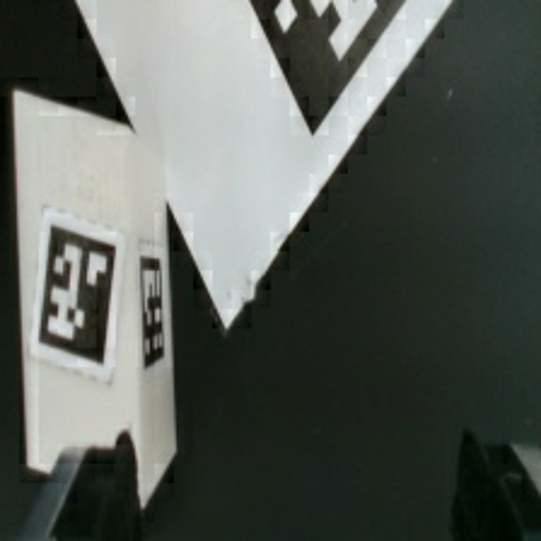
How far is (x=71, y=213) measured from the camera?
0.115m

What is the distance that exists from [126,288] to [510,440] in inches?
5.53

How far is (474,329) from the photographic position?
145 mm

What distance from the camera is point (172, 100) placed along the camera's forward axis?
0.489 ft

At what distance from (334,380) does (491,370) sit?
0.193 ft

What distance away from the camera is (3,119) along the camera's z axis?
5.95 inches

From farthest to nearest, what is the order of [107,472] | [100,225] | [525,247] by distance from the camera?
1. [525,247]
2. [100,225]
3. [107,472]

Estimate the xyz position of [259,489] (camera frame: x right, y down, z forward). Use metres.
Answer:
(-0.006, 0.048, 0.147)

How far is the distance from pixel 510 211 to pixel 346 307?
0.065 m

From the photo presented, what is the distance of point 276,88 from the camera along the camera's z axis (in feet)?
0.484

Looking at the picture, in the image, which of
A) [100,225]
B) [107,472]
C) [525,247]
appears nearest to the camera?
[107,472]

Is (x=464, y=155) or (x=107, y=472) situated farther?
(x=464, y=155)

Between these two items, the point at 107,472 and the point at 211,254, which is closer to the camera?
the point at 107,472

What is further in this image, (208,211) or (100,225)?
(208,211)

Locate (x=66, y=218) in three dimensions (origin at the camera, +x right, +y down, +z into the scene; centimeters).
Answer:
(-6.2, -0.8, 11.5)

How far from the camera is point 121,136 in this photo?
11.5 centimetres

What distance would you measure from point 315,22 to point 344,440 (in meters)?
0.091

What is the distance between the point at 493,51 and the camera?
145mm

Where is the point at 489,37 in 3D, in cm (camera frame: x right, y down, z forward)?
(8.2, -4.9, 14.5)

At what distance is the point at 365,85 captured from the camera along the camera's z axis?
0.147m

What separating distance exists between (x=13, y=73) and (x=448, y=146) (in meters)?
0.171

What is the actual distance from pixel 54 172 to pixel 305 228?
8.5 centimetres

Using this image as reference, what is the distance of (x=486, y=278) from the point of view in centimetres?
14.5
